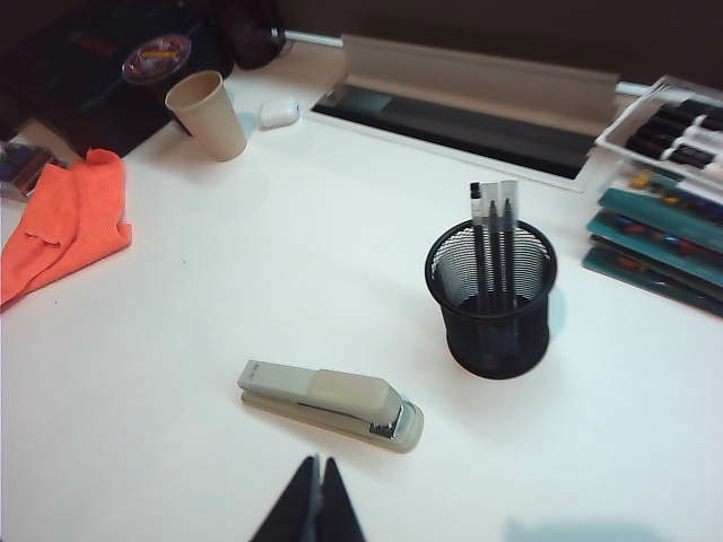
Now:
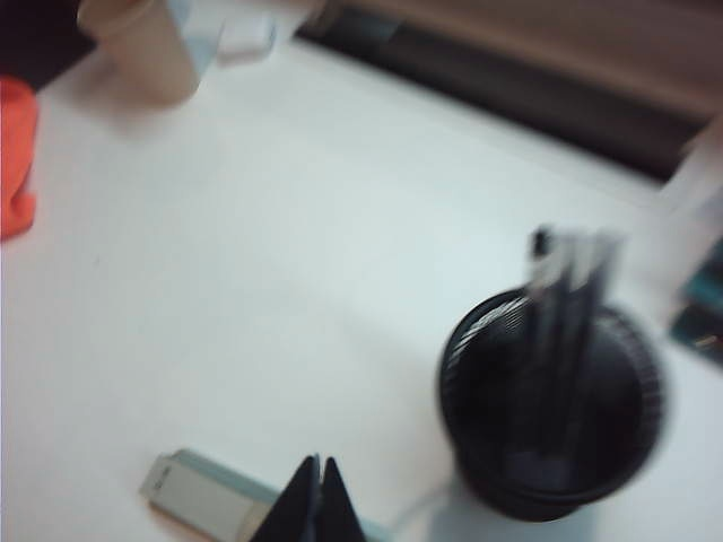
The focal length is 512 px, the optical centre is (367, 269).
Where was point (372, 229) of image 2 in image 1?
[381, 224]
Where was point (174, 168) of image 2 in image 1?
[234, 199]
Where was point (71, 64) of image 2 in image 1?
[146, 137]
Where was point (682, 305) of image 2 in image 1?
[590, 246]
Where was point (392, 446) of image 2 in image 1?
[404, 351]
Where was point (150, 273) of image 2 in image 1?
[224, 267]
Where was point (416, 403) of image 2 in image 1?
[418, 324]
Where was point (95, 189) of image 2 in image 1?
[176, 218]
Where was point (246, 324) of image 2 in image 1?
[297, 291]
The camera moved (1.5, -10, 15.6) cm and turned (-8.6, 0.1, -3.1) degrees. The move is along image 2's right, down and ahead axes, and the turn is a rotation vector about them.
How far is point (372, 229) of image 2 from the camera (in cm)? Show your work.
Same point in image 1: (381, 224)
Lens distortion: small
Corrected for the turn = (381, 224) rotated by (8.6, -0.1, 3.1) degrees = (385, 146)
Disparity in y = 146 - 229 = -83 px
Pixels from centre = 146 - 269 = -123 px
Depth = (focal length · move down - pixels from centre · move ahead) / disparity = (512 · (-10) - (-123) · 15.6) / (-83) = (-5120 - (-1918.8)) / (-83) = -3201.2 / (-83) = 38.6 cm
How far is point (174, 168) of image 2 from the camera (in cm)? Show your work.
Same point in image 1: (234, 199)
Lens distortion: small
Corrected for the turn = (234, 199) rotated by (8.6, -0.1, 3.1) degrees = (235, 111)
Disparity in x = 235 - 174 = 61 px
Pixels from centre = 235 - 367 = -132 px
Depth = (focal length · move right - pixels from centre · move ahead) / disparity = (512 · 1.5 - (-132) · 15.6) / 61 = (768 - (-2059.2)) / 61 = 2827.2 / 61 = 46.3 cm
